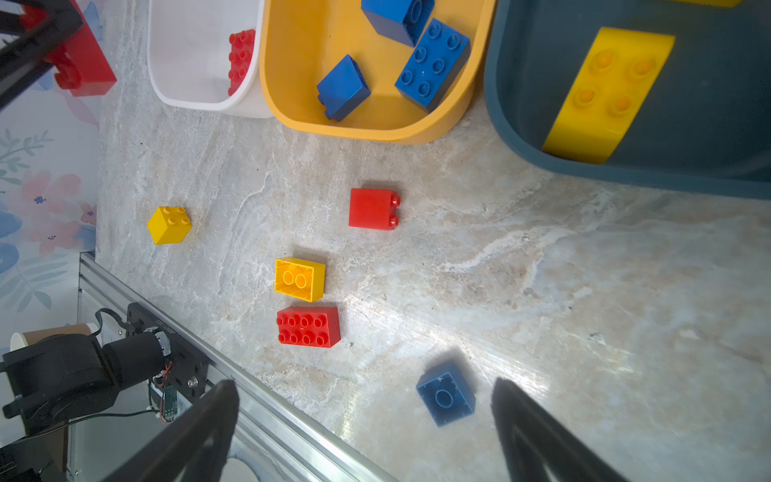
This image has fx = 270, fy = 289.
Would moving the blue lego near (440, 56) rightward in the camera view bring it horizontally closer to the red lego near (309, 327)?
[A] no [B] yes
A

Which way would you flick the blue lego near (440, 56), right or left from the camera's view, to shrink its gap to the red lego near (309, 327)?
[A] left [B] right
A

